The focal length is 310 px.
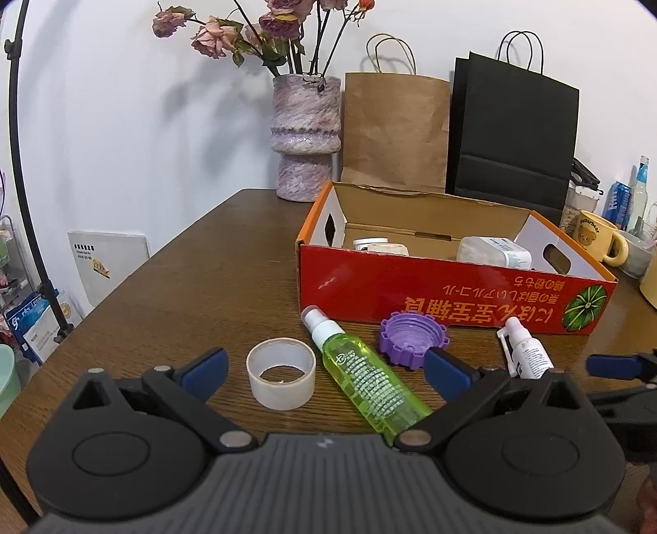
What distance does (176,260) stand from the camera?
350 mm

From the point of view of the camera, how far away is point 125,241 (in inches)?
31.37

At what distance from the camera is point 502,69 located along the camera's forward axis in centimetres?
39.1

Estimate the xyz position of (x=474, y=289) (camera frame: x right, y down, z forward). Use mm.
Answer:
(120, 12, 230)

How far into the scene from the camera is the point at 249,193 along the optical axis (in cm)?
61.2

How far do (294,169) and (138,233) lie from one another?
565 mm

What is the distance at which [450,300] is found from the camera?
238mm

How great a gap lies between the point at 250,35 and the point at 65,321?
777mm

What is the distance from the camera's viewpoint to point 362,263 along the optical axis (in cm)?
22.9

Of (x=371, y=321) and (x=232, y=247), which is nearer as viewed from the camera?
(x=371, y=321)

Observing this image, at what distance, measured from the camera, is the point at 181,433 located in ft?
0.18

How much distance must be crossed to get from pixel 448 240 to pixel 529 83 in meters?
0.36

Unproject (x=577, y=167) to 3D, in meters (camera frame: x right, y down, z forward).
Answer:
(0.511, -0.217, 0.438)

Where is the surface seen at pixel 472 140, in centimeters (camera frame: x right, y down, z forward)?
(25.8, -23.7, 46.1)

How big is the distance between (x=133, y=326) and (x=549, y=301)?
38.3 centimetres

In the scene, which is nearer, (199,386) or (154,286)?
(199,386)

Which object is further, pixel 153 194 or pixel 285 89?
pixel 153 194

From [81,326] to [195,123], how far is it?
570 millimetres

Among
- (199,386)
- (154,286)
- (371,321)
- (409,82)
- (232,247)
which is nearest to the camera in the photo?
(199,386)

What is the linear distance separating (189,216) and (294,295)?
57.9 centimetres

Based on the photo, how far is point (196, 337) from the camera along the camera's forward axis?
236 mm

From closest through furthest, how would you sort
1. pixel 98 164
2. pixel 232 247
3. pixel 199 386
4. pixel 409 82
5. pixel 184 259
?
pixel 199 386 → pixel 184 259 → pixel 232 247 → pixel 409 82 → pixel 98 164

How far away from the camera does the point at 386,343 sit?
0.706 feet
